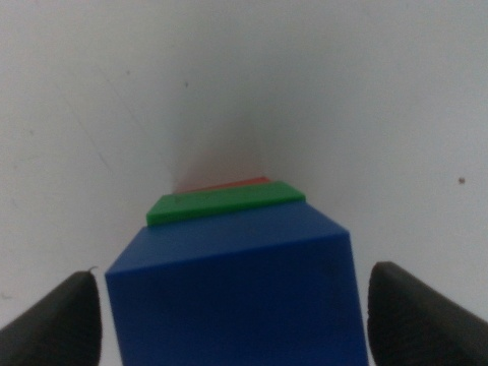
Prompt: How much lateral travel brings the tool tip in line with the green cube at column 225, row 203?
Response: Left 0.1 inches.

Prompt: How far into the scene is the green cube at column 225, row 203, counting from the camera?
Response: Around 7.3 inches.

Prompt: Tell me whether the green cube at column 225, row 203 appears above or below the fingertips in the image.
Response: Above.

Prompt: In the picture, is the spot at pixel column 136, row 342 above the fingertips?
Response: No.

